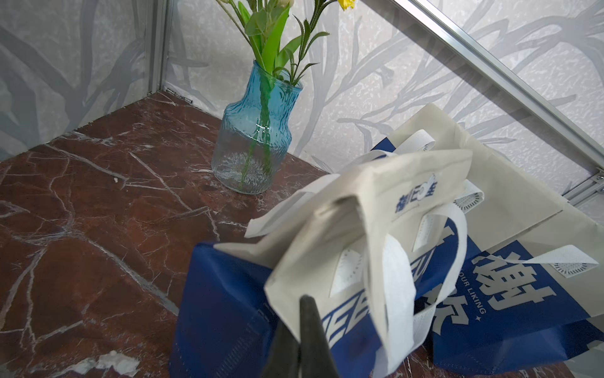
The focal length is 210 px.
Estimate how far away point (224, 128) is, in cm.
34.3
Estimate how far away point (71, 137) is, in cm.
30.7
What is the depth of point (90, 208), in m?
0.255
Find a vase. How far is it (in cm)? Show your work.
Position in the image: (254, 135)
Edges: (228, 187), (281, 80)
Size in the image = sqrt((281 - 228)^2 + (187 - 80)^2) = 119 px
Real size: about 19.0 cm
Distance = focal length * real size / size in the image = 210 * 19.0 / 119 = 33.5 cm
